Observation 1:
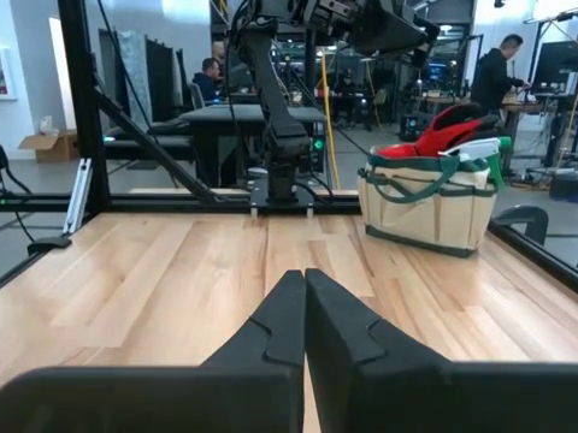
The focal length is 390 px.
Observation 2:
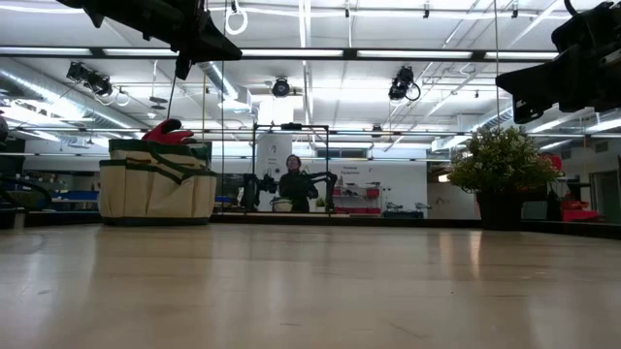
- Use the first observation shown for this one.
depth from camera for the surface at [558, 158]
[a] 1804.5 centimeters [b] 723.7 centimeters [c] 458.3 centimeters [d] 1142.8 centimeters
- [c]
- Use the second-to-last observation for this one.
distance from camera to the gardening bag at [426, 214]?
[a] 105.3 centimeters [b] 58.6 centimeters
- [b]
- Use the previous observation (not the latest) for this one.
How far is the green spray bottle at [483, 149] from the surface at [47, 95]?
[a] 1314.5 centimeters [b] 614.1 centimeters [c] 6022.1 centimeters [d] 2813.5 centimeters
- [b]
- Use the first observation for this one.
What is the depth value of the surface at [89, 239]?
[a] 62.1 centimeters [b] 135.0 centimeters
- [a]
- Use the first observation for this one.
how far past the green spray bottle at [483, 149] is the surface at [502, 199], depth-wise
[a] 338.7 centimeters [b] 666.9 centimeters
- [a]
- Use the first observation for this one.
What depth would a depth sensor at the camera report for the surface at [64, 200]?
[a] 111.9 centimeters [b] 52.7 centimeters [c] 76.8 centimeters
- [c]
